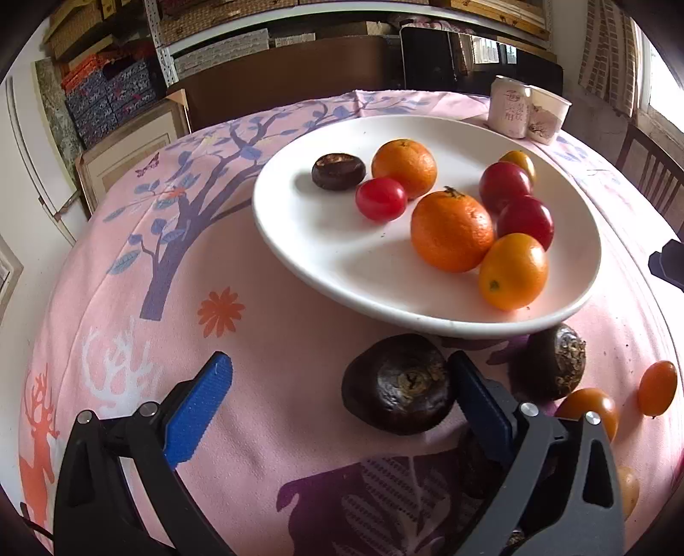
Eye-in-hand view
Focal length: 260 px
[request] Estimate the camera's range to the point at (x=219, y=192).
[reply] Close to 0.232 m.
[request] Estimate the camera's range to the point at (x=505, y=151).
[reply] Close to 0.201 m.
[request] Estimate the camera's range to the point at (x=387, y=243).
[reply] Close to 0.157 m.
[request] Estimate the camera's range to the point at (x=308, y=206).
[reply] Close to 0.183 m.
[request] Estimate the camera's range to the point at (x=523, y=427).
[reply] Close to 0.057 m.
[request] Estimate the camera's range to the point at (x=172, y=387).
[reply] Close to 0.117 m.
